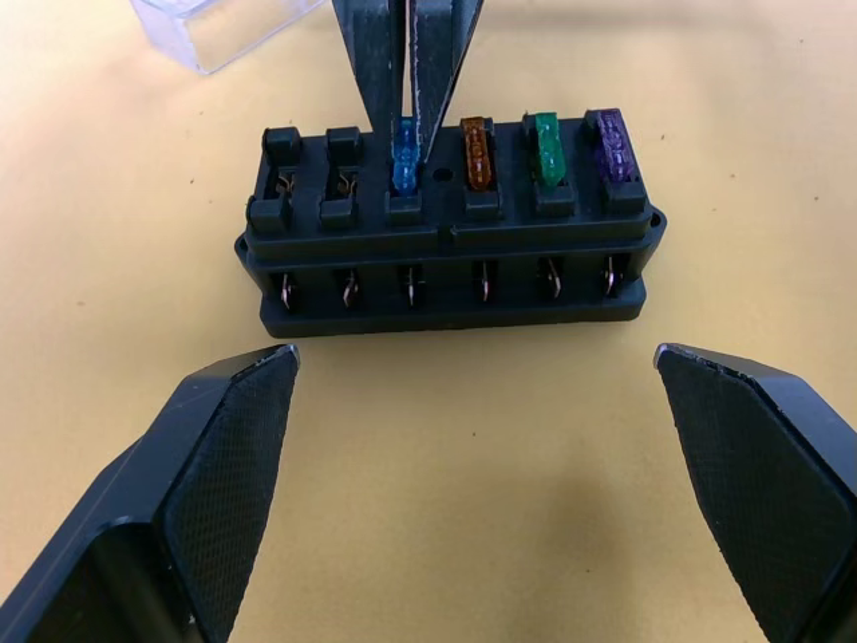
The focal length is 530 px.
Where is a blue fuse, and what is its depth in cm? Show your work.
Position in the image: (406, 148)
Opposite edges: (405, 117), (405, 194)
Size in the image = 194 - 117 = 77 px
Real size ≈ 1.8 cm
Distance from the camera = focal length × real size / size in the image = 530 × 1.8 / 77 = 12.4 cm
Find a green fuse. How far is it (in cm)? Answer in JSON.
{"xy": [552, 157], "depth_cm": 11.5}
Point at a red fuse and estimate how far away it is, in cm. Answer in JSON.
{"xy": [480, 174], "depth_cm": 11.4}
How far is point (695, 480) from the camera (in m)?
0.09
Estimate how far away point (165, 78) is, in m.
0.20
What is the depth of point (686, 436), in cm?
9.0
